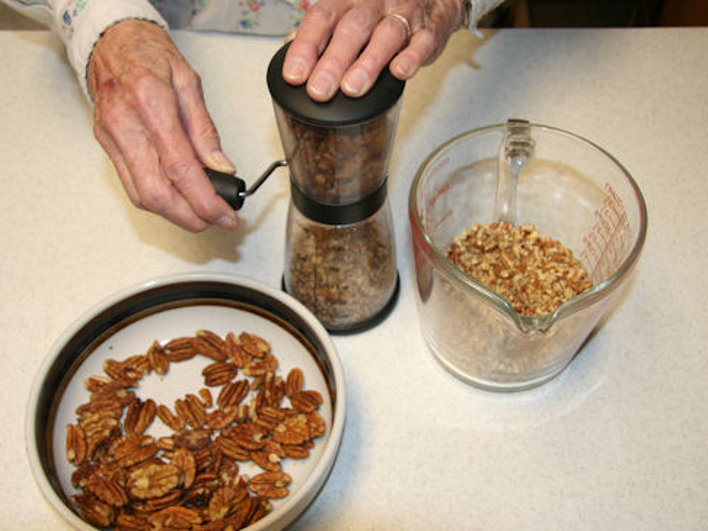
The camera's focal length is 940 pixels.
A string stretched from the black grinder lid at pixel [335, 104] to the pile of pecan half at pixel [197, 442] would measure 21.6 cm.
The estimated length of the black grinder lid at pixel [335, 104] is 6.5 cm.
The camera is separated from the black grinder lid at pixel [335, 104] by 49.2 cm.
